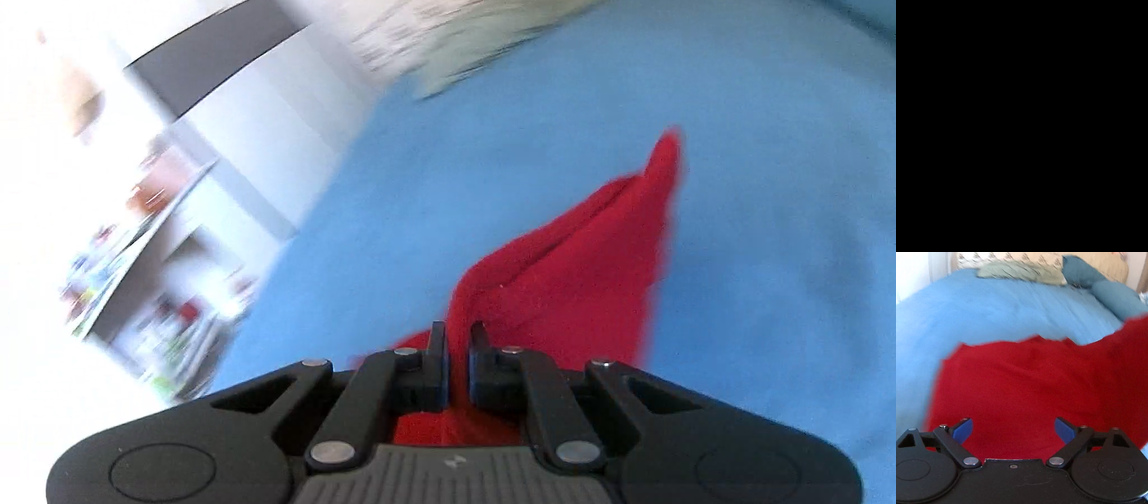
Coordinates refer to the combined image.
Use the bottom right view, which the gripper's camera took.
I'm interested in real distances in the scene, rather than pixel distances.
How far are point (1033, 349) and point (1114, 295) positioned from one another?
2.722ft

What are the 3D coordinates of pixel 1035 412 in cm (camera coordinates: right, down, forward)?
(1.9, 4.7, 19.4)

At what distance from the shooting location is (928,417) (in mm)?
165

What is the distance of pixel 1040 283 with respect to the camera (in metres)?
0.839

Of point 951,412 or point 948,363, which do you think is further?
point 948,363

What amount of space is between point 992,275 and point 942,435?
1074mm

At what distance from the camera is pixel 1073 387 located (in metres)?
0.232

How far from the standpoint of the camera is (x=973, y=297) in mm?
490

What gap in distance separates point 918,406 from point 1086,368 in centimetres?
30.3

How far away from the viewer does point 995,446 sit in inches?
6.16

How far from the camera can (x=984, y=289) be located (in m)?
0.579

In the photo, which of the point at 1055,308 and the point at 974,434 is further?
the point at 1055,308

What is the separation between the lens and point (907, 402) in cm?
17.3

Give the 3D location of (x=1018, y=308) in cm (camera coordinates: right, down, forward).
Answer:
(-1.0, -23.8, 44.9)

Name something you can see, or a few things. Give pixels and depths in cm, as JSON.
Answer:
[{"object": "blue bed sheet", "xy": [918, 339], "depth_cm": 27.6}, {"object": "red garment", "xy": [1035, 388], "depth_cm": 22.0}]

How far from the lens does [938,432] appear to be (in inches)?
3.16

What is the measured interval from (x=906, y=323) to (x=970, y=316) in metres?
0.216

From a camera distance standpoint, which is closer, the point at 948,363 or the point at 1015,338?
the point at 948,363
